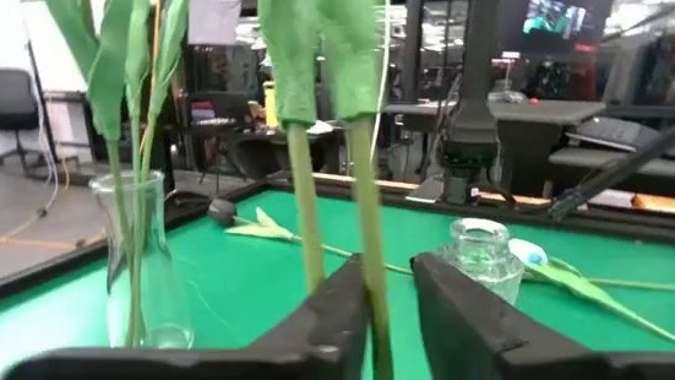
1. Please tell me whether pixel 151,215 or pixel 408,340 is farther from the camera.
Pixel 408,340.
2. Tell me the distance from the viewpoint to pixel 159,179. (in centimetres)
29.5 cm.
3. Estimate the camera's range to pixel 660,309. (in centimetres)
37.2 cm.
